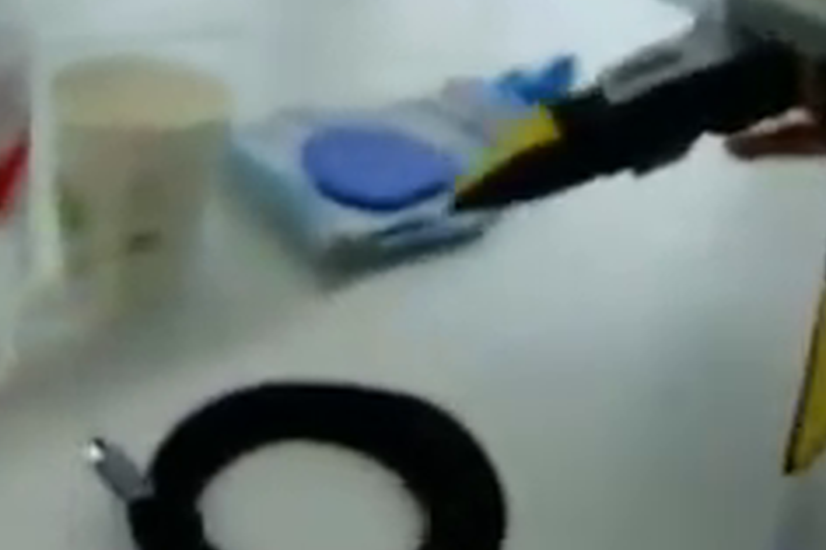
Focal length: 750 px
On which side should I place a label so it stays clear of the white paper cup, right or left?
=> right
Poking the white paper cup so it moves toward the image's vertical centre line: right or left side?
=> left
